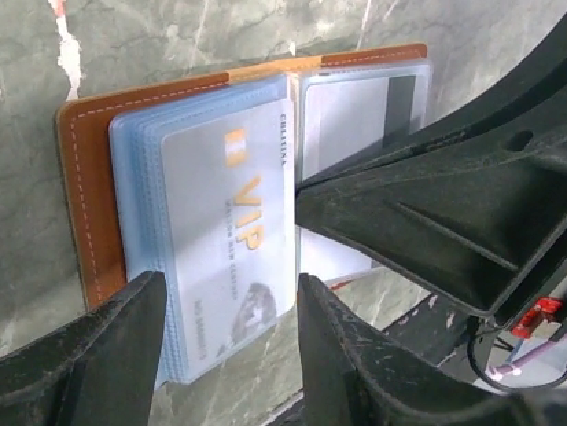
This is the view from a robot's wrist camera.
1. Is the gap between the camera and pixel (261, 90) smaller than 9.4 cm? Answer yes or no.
No.
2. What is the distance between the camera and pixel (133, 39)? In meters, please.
About 0.148 m.
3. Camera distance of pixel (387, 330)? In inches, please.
About 12.3 in.
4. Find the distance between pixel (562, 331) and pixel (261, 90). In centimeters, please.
About 13.0 cm.
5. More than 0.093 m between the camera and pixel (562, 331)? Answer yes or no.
Yes.
